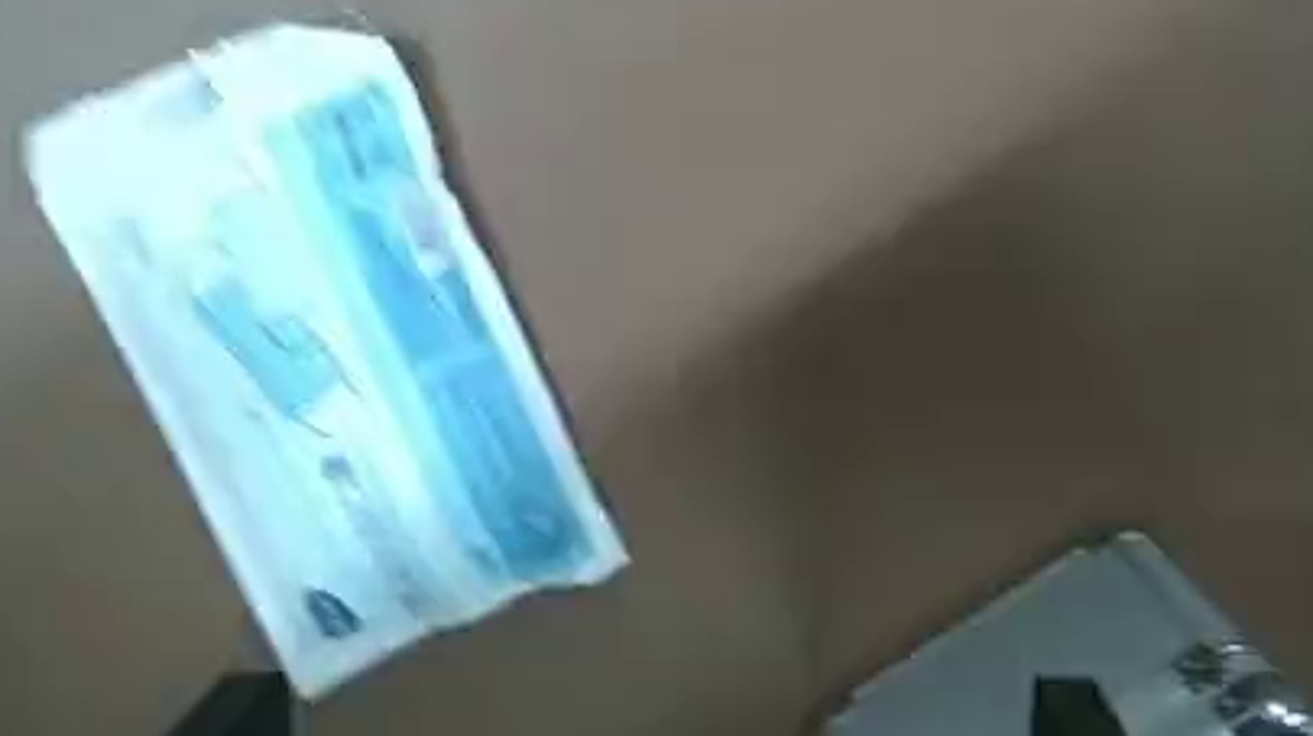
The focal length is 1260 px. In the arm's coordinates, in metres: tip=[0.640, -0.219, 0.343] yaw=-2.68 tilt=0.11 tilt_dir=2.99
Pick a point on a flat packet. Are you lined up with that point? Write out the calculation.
Flat packet: at (332, 342)
Where the gripper would land: (652, 254)
Offset right in the image: about -0.121 m
Offset up in the image: about -0.030 m
Image right, in the arm's axes = (cos(yaw), sin(yaw)) = (cos(-2.68), sin(-2.68)) = (-0.895, -0.445)
Image up, in the arm's axes = (-sin(yaw), cos(yaw)) = (0.445, -0.895)
Move = offset right * image right + offset up * image up = -0.121 * (-0.895, -0.445) + (-0.030) * (0.445, -0.895) = (0.095, 0.081) m
Target = tip + move = (0.640, -0.219) + (0.095, 0.081) = (0.735, -0.138) m
Distance to move = sqrt(0.095^2 + 0.081^2) = 0.125 m
Lined up (within 0.02 m)? 0.125 >= 0.02, so no
